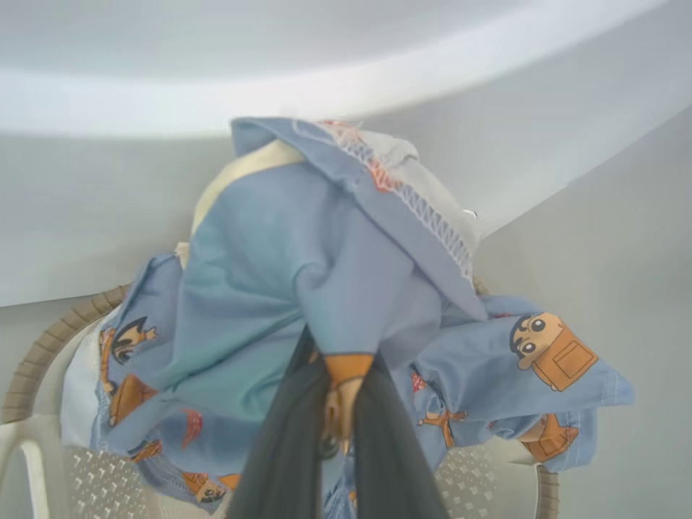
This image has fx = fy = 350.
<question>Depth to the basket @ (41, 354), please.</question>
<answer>172 millimeters</answer>
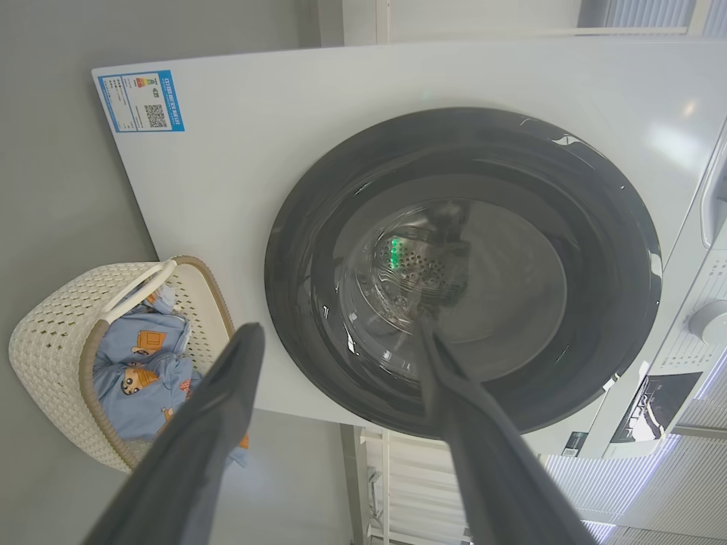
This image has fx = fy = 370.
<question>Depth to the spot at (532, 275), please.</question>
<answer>479 millimeters</answer>
